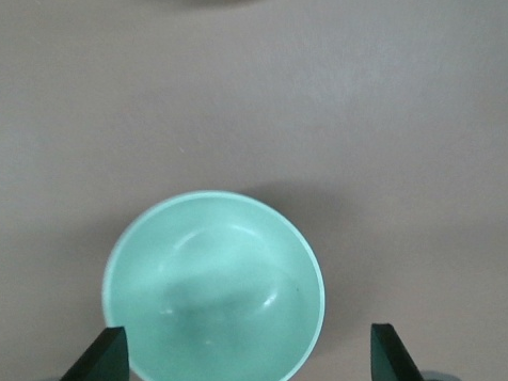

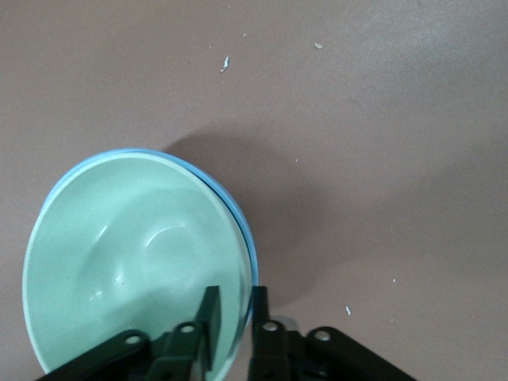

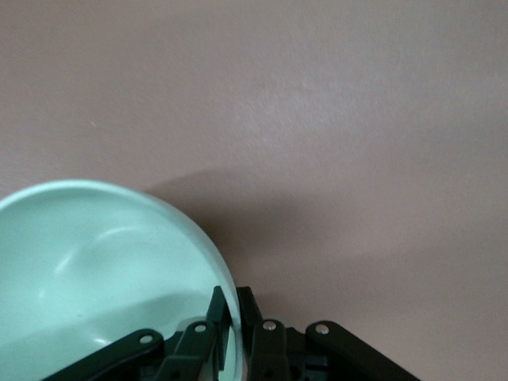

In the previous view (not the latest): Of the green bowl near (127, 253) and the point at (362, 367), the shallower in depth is the point at (362, 367).
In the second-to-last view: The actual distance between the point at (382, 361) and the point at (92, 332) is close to seventeen centimetres.
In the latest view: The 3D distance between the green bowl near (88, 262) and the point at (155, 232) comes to four centimetres.
